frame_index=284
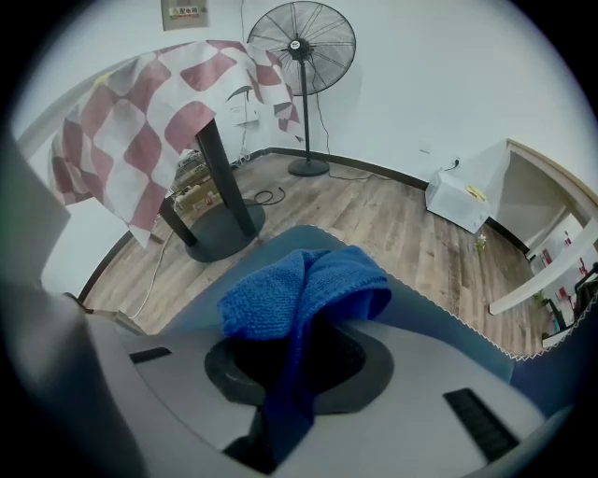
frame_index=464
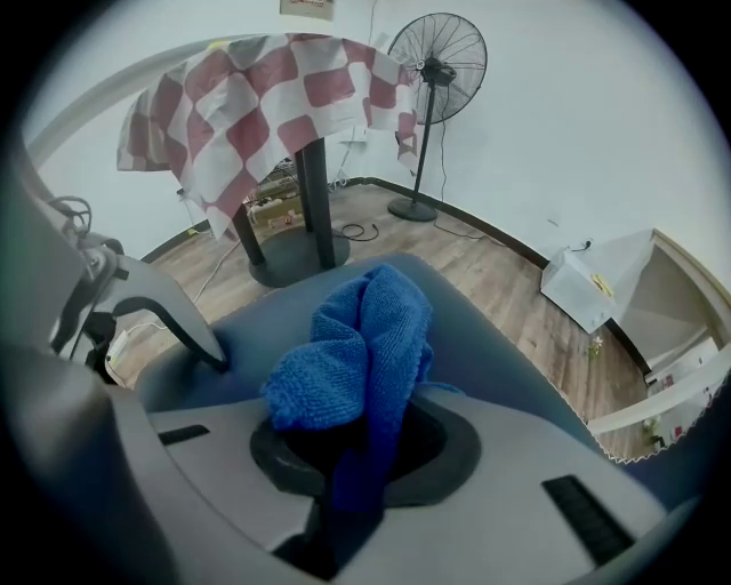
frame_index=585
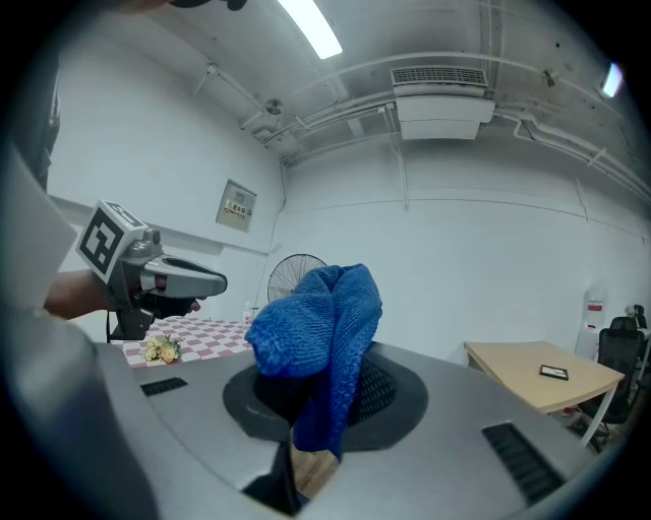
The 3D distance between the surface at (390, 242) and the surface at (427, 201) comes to 0.61 meters.
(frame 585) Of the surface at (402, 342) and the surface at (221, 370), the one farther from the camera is the surface at (402, 342).
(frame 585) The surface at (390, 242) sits 1.54 meters from the camera.
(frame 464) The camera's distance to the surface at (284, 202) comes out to 1.17 meters.
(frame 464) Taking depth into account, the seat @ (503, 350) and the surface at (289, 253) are 1.00 meters apart.
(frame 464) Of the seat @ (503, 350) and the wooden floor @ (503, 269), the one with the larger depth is the wooden floor.
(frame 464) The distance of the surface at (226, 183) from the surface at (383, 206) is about 1.39 meters.
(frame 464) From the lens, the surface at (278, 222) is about 1.13 meters away.
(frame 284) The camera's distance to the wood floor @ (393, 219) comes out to 0.82 meters.
